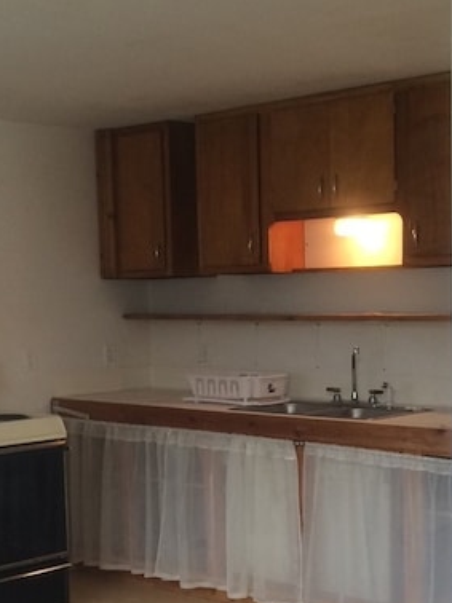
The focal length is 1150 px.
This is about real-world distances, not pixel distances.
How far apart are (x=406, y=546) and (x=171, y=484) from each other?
1285 millimetres

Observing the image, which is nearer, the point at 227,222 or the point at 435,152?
the point at 435,152

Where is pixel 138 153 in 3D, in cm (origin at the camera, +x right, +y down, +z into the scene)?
(-42, -70, 567)

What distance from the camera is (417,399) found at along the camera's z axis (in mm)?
4963

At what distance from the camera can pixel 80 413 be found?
554 centimetres

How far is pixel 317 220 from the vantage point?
5.31 meters

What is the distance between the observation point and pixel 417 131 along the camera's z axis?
15.1 ft

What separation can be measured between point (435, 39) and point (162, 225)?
1.98 metres

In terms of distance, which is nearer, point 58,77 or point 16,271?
point 58,77

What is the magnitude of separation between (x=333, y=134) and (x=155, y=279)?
1.51 meters

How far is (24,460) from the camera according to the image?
15.7 ft

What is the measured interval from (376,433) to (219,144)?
5.55ft

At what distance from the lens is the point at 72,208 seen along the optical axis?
19.0ft

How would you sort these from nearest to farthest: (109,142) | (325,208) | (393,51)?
(393,51) → (325,208) → (109,142)

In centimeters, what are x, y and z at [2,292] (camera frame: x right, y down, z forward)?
(-104, -3, 546)

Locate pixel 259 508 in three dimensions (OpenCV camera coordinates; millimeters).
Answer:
(139, 863, 4730)

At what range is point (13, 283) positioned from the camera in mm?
5513

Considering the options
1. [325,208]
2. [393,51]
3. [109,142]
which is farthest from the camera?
[109,142]

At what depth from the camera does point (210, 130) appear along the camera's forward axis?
212 inches

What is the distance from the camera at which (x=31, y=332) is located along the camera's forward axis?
5.59m

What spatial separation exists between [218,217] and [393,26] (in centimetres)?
180

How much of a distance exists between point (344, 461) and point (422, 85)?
1.50 m

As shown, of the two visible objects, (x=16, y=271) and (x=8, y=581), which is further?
(x=16, y=271)
